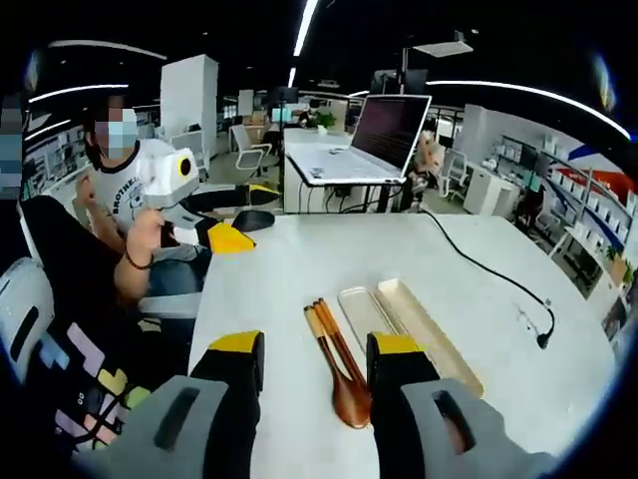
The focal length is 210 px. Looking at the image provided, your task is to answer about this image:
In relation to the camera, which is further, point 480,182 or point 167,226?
point 480,182

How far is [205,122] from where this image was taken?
3.666 meters

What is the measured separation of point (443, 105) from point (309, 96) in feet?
11.958

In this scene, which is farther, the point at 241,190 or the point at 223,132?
the point at 223,132

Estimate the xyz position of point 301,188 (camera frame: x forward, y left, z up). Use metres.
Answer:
(1.950, 0.143, 0.489)

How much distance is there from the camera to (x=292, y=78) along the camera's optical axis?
423.4 cm

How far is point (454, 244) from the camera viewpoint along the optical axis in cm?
46.7

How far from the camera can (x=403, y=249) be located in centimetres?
44.0

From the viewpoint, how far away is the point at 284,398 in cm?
18.1

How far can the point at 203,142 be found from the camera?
7.162 ft

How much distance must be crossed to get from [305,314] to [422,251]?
1.013 ft

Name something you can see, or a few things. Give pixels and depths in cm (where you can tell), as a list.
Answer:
- laptop (368,140): 63.1 cm
- black cable (480,267)
- white table (299,264): 37.8 cm
- cutlery case (404,324): 27.3 cm
- wooden spoon (349,391): 18.8 cm
- chopsticks (331,335): 25.6 cm

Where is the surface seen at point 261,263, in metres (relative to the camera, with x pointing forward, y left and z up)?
(0.373, 0.100, -0.044)

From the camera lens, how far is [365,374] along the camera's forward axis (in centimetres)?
21.1

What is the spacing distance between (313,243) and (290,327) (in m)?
0.206

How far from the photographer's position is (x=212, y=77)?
3.367 metres

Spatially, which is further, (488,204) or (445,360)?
(488,204)

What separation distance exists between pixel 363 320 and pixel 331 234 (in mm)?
236
